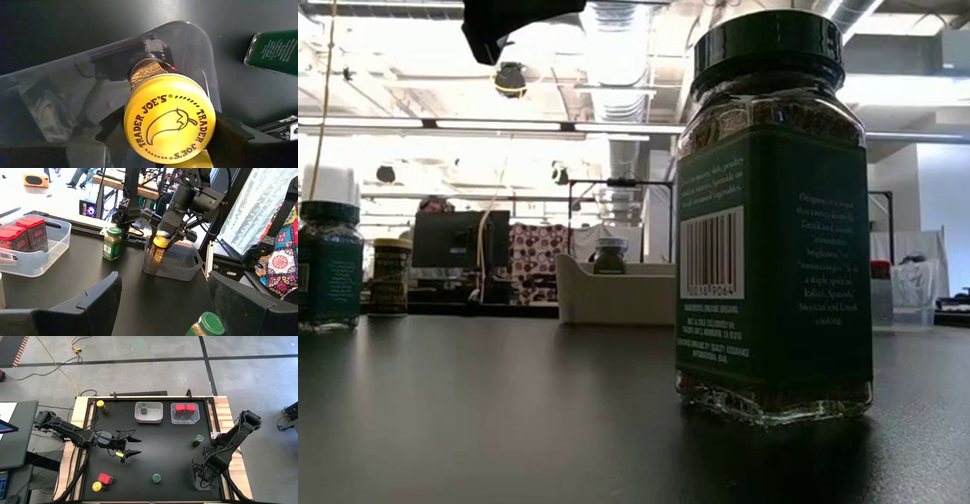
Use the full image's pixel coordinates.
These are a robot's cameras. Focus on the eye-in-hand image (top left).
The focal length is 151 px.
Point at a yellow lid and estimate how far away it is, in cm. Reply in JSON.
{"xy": [135, 126], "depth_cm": 7.4}
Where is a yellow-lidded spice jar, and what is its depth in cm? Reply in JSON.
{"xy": [169, 118], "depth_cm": 7.4}
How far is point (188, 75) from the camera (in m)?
0.192
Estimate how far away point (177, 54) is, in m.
0.183
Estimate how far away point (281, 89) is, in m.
0.218
